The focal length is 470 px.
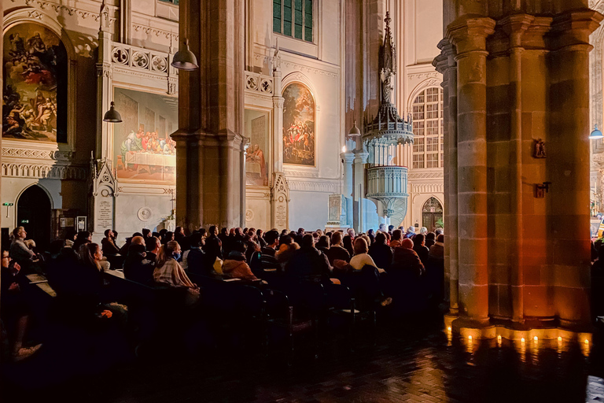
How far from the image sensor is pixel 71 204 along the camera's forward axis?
15320 mm

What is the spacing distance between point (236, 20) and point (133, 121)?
532 centimetres

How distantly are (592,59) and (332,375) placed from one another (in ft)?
74.7

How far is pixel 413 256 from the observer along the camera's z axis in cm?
732

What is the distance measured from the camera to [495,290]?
6312 mm

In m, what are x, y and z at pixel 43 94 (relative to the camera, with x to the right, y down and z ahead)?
(-8.33, -3.43, 15.02)

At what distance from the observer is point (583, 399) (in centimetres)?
414

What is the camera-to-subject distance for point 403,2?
2511 cm

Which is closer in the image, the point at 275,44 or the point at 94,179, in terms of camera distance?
the point at 94,179

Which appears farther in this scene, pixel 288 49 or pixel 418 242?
pixel 288 49

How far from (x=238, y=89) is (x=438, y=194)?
14717mm

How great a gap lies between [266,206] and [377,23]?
10.4 meters

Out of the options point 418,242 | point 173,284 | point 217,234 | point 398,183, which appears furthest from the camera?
point 398,183

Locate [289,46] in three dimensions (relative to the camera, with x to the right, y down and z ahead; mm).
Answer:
(-577, -7318, 22078)

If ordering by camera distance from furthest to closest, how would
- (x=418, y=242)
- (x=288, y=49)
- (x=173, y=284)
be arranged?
(x=288, y=49) → (x=418, y=242) → (x=173, y=284)

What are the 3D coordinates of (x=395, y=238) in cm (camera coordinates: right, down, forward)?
(196, 77, 981)

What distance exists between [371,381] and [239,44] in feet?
38.9

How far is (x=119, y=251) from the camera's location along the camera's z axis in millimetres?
9594

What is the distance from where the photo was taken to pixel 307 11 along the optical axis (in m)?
23.0

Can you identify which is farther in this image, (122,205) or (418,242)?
(122,205)

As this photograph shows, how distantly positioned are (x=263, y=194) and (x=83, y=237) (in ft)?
41.7

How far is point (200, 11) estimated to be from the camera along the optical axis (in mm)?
11859

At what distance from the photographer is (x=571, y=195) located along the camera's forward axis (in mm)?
6035
